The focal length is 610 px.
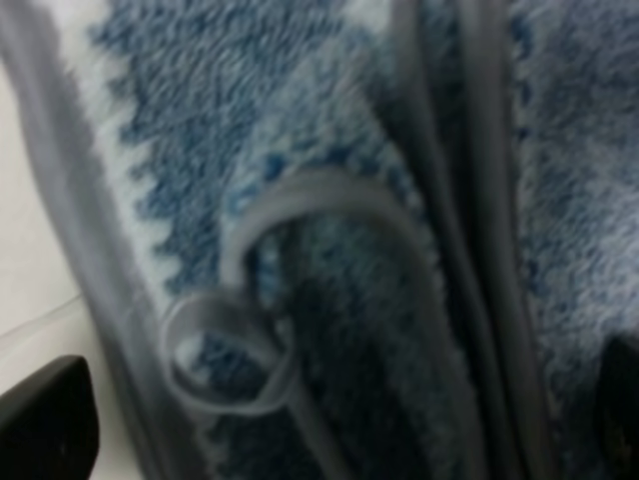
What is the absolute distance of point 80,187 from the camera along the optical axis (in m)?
0.13

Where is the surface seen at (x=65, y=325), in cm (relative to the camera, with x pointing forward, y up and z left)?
(13.8, -2.0, 5.7)

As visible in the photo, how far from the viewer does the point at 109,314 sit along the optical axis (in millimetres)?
132

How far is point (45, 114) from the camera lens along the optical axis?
0.404 ft

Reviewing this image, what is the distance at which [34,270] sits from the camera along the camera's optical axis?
135 mm

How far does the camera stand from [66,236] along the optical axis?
13.3cm

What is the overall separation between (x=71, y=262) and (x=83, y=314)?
0.041 ft

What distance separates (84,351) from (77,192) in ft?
0.12

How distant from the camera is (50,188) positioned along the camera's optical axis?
130 mm

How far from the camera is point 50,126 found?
12.4 cm

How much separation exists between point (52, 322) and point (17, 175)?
0.109 feet

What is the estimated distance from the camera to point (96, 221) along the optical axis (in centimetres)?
12.7

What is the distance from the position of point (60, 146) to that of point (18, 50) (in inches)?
0.77

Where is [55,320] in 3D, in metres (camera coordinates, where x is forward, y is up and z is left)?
(0.138, -0.019, 0.059)

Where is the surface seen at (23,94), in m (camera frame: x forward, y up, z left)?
(0.124, 0.029, 0.060)

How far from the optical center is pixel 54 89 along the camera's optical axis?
4.72 inches
